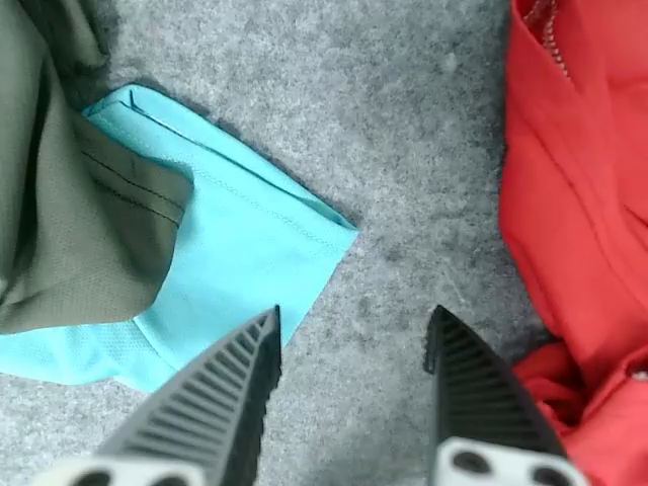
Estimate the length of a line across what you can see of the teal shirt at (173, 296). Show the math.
True span: about 11.7 cm
Edges: (139, 390), (233, 138)
Span in pixels = sqrt((233 - 139)^2 + (390 - 138)^2) = 269 px
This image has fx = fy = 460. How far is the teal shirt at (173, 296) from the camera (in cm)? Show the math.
Depth = focal length * true span / span in pixels = 460 * 11.7 / 269 = 20.0 cm
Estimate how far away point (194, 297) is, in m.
0.20
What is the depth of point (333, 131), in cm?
18.5
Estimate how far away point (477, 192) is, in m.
0.20
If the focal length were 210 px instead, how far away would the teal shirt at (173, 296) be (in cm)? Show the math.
Depth = focal length * true span / span in pixels = 210 * 11.7 / 269 = 9.1 cm
